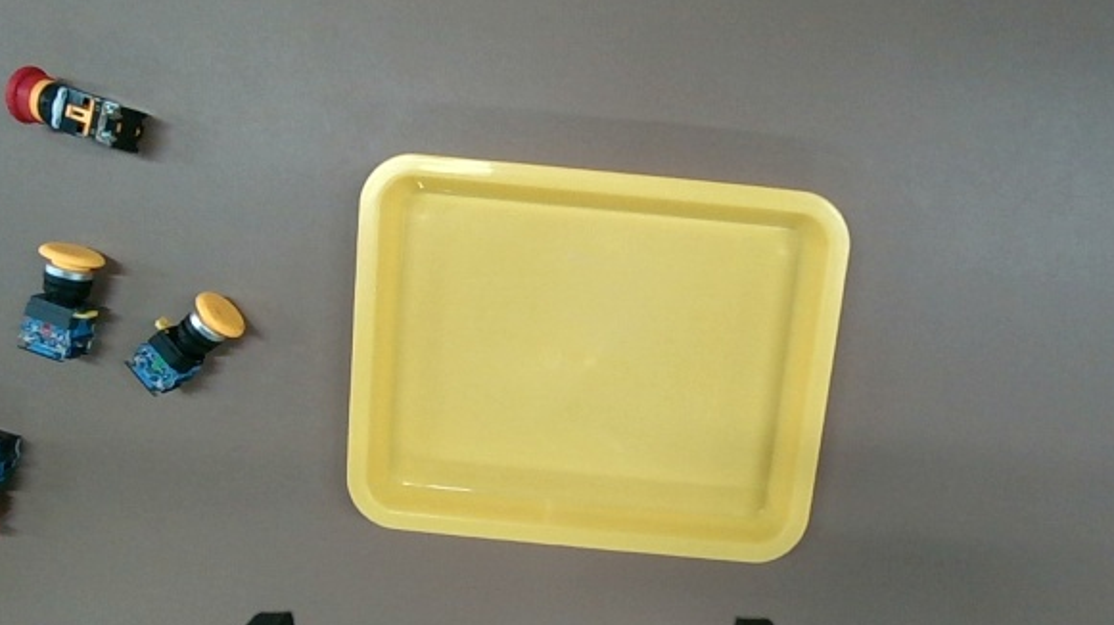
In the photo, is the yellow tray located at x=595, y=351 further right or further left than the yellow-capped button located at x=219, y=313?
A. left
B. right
B
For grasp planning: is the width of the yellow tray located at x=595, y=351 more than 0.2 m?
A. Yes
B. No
A
